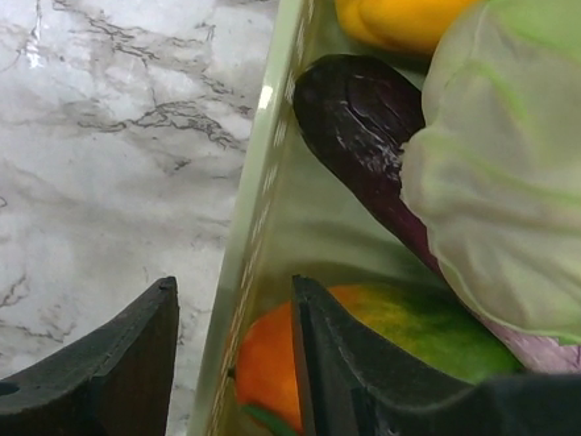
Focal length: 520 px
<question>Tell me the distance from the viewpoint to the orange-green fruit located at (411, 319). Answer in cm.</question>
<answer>Around 18.8 cm</answer>
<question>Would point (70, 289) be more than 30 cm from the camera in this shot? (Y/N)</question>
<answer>N</answer>
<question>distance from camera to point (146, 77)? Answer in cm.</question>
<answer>Around 21.8 cm</answer>
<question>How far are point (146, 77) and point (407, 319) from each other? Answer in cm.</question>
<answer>Around 14.5 cm</answer>
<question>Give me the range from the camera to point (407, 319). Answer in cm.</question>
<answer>Around 18.7 cm</answer>
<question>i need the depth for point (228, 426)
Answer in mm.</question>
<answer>Around 238 mm</answer>
